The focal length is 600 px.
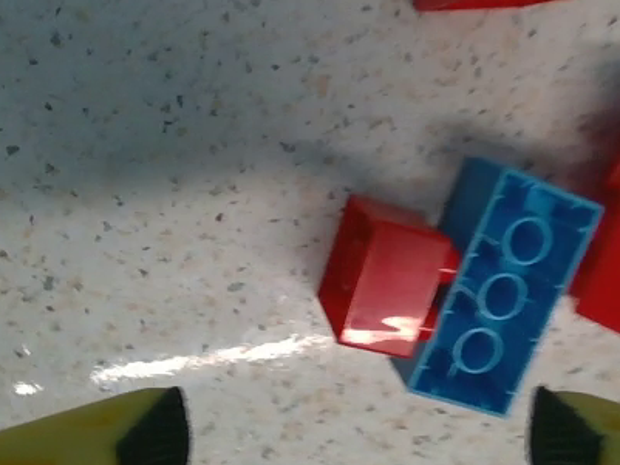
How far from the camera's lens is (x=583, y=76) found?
168 mm

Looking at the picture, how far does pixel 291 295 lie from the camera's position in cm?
17.1

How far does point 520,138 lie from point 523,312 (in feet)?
0.164

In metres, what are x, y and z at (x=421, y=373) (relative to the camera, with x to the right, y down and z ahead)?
(0.030, 0.037, 0.161)

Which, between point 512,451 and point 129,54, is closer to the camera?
point 129,54

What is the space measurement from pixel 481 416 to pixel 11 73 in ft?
0.541

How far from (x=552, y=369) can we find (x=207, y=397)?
0.355 ft

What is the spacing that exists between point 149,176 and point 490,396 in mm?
108

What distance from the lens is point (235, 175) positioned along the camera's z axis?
16.0 centimetres

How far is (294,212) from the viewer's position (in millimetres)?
165

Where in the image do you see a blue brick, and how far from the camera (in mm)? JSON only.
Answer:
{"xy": [506, 286], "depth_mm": 159}

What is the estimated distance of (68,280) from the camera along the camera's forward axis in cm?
16.0

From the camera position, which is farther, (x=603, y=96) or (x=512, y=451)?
(x=512, y=451)

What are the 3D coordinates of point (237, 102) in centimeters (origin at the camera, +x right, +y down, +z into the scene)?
(-1.9, -3.4, 15.5)

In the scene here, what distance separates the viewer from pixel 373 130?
16.2 cm

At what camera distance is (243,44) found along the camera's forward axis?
15.2 centimetres

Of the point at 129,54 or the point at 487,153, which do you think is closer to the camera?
the point at 129,54

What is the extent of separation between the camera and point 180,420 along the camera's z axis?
9.2 cm
